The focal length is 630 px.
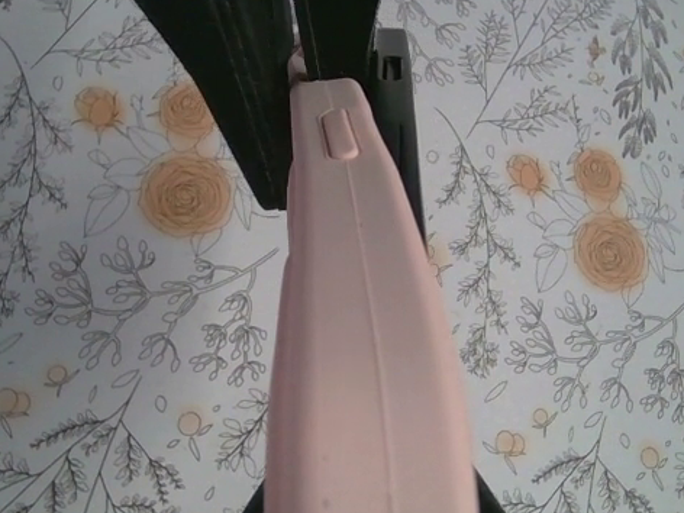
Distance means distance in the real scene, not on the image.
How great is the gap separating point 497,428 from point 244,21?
0.735 feet

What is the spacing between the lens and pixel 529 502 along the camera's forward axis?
268 mm

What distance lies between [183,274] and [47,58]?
11.7cm

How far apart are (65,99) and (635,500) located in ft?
1.01

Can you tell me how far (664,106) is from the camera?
332 millimetres

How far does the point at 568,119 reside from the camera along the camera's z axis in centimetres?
31.9

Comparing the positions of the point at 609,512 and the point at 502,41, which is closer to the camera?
the point at 609,512

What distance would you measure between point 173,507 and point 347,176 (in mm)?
210

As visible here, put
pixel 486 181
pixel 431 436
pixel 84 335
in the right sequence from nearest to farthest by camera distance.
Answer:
pixel 431 436 → pixel 84 335 → pixel 486 181

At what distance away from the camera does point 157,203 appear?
27.3 centimetres

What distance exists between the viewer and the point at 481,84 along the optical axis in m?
0.32

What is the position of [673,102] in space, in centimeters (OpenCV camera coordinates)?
(18.1, -8.5, 33.4)

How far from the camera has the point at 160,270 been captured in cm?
26.6

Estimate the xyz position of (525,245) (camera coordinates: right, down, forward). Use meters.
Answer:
(0.088, -0.005, 0.297)

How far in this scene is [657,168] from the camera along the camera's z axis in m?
0.32

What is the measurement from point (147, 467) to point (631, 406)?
0.21 meters

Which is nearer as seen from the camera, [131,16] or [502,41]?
[131,16]

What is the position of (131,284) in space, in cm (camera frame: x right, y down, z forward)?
(-8.7, 1.1, 26.3)

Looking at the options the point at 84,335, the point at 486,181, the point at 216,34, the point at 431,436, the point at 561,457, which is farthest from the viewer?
the point at 486,181

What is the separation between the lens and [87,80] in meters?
0.28

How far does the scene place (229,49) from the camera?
0.10 m

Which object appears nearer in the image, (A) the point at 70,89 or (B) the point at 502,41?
(A) the point at 70,89
